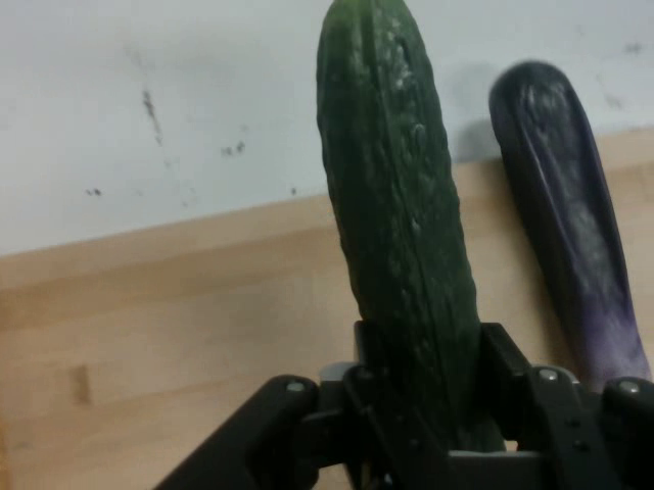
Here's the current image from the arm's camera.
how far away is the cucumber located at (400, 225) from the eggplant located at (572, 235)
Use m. roughly 0.183m
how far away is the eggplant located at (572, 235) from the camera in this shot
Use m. roughly 0.300m
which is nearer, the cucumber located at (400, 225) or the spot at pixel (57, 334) the cucumber located at (400, 225)
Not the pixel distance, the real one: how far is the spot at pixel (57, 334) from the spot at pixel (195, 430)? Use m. roughly 0.091m
